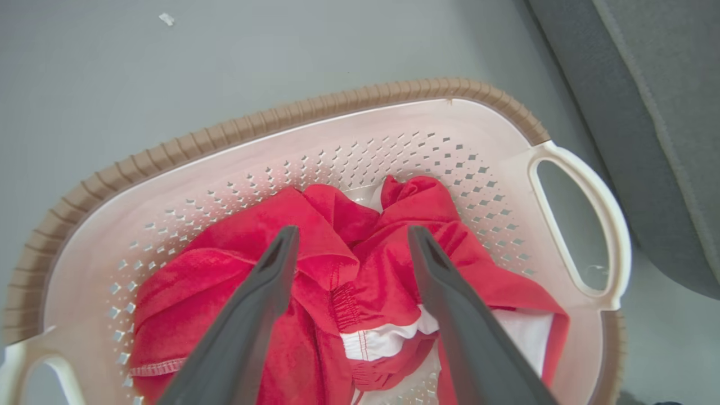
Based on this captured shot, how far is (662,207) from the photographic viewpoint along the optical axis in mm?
292

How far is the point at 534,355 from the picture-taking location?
5.42 inches

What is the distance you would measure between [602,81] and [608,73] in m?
0.01

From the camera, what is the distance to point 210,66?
10.95 inches

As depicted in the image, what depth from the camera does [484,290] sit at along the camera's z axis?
0.502 feet

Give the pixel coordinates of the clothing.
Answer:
[349,264]

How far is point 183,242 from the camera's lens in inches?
7.34

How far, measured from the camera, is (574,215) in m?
0.37

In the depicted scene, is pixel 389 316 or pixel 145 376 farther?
pixel 389 316

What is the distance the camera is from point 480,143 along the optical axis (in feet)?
0.65

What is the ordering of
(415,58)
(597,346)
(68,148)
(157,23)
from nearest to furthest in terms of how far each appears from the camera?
(597,346)
(68,148)
(157,23)
(415,58)

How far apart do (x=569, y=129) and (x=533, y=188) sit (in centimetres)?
29.6

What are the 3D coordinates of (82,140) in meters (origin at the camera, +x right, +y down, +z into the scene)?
(-0.247, -0.049, 0.235)

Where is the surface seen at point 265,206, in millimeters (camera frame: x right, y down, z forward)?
(-63, 8, 186)

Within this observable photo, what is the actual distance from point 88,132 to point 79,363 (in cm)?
21.5

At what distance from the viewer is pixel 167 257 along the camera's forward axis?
182mm

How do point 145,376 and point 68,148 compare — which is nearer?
point 145,376

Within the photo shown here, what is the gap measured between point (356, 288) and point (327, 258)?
0.134ft
